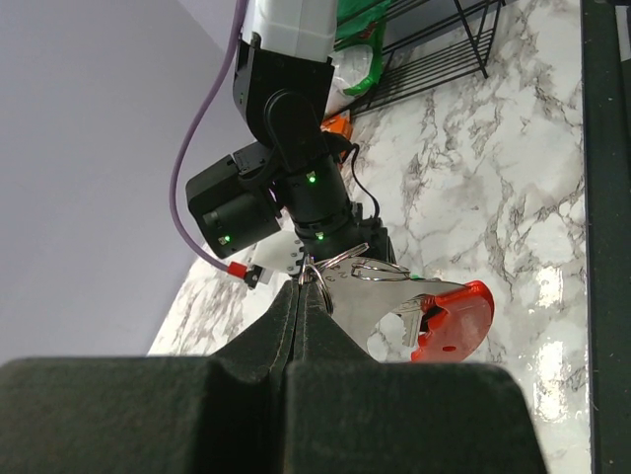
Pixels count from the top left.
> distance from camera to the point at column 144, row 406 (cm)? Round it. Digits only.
3
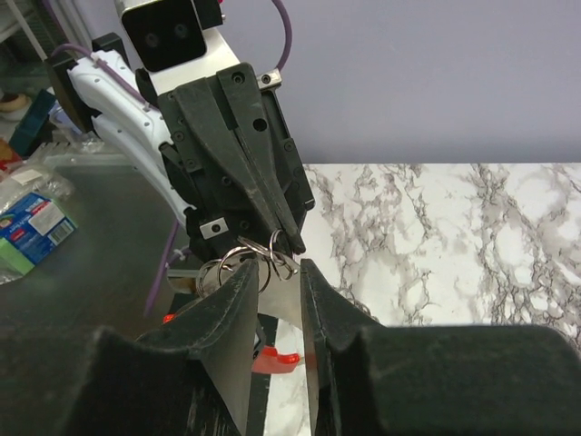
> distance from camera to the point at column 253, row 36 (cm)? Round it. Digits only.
58
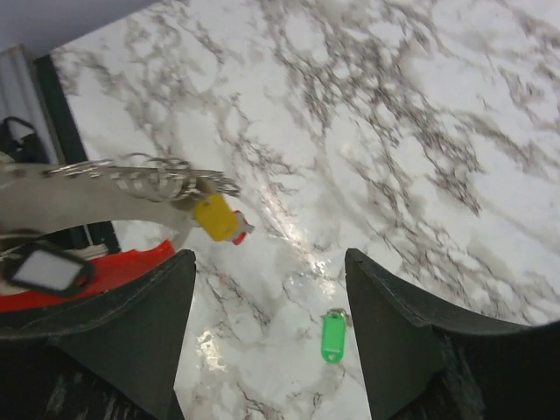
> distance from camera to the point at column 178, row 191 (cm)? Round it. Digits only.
19
